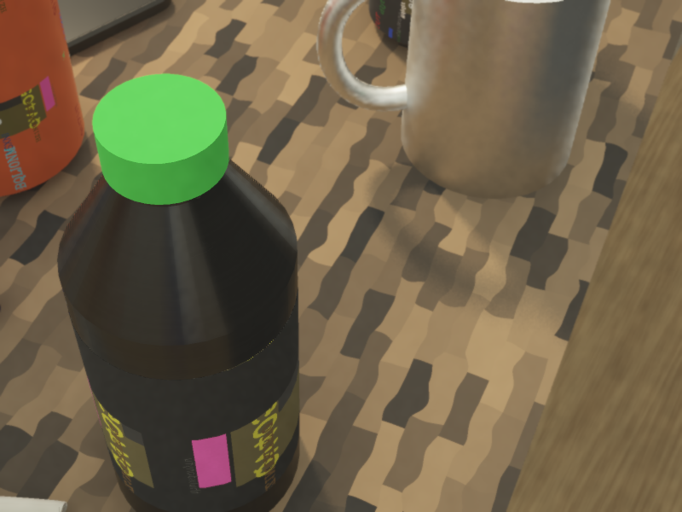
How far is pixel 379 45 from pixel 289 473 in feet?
0.758

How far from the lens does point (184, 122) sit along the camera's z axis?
0.780 ft

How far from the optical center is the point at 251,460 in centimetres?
30.7

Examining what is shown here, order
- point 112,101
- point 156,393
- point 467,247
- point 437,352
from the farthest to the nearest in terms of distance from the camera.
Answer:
point 467,247 → point 437,352 → point 156,393 → point 112,101

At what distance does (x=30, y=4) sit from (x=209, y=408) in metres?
0.175

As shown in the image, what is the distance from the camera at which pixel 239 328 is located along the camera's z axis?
0.258 m

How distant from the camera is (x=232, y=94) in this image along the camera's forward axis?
1.538 ft

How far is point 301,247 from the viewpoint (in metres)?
0.412

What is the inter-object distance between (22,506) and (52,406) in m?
0.040

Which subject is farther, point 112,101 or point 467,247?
point 467,247

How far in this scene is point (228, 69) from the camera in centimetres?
48.0

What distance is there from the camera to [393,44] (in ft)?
1.620

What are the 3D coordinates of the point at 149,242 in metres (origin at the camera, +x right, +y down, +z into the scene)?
(-0.045, -0.003, 0.246)

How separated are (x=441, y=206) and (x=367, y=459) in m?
0.120

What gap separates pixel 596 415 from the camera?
120.6cm

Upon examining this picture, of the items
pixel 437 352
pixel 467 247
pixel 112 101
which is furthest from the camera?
pixel 467 247

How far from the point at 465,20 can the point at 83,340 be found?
182mm

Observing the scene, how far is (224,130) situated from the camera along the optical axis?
0.783 feet

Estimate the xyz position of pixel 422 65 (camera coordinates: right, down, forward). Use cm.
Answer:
(3.1, -7.3, 40.3)

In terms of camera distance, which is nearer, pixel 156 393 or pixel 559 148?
pixel 156 393

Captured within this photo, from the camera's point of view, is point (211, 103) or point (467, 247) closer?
point (211, 103)

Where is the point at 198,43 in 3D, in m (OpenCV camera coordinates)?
(-0.067, -0.099, 0.491)

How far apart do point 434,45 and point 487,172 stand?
5.9 centimetres
